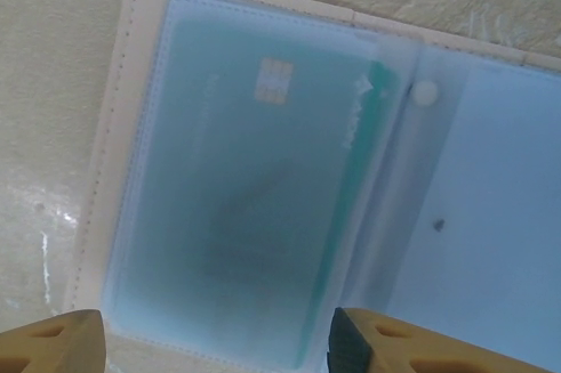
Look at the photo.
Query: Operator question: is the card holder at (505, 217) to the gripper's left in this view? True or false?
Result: false
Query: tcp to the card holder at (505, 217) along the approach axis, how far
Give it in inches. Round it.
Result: 1
